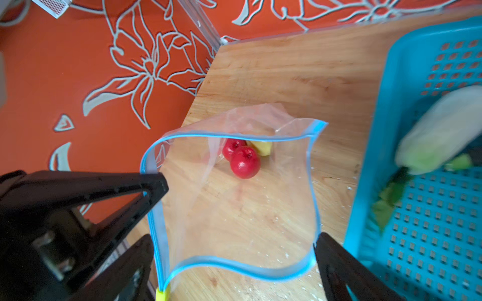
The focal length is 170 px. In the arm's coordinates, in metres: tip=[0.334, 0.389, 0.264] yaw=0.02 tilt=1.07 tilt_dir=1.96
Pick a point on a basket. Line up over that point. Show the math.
Basket: pixel (424, 257)
Spot straight below the gripper: (316, 240)
Gap right in the picture ≈ 0.122 m
Gap up in the picture ≈ -0.018 m
Picture right, in the arm's axes = (cos(yaw), sin(yaw)) = (cos(0.02), sin(0.02)) = (1.000, 0.020)
Picture up, in the arm's axes = (-sin(yaw), cos(yaw)) = (-0.020, 1.000)
Move = gap right × picture right + gap up × picture up = 0.122 × (1.000, 0.020) + (-0.018) × (-0.020, 1.000) = (0.122, -0.016) m
Target = tip + move = (0.334, 0.389) + (0.122, -0.016) = (0.456, 0.373) m
Distance to move = √(0.122² + (-0.016)²) = 0.123 m
Lined up to begin with (within 0.02 m)? 0.123 ≥ 0.02, so no
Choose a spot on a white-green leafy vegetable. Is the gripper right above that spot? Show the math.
White-green leafy vegetable: pixel (427, 152)
Spot straight below the gripper: (316, 240)
Gap right in the picture ≈ 0.156 m
Gap up in the picture ≈ 0.089 m
Picture right, in the arm's axes = (cos(yaw), sin(yaw)) = (cos(0.02), sin(0.02)) = (1.000, 0.020)
Picture up, in the arm's axes = (-sin(yaw), cos(yaw)) = (-0.020, 1.000)
Move = gap right × picture right + gap up × picture up = 0.156 × (1.000, 0.020) + 0.089 × (-0.020, 1.000) = (0.154, 0.092) m
Target = tip + move = (0.334, 0.389) + (0.154, 0.092) = (0.488, 0.481) m
Distance to move = √(0.154² + 0.092²) = 0.179 m
Lined up (within 0.02 m)? 0.179 ≥ 0.02, so no
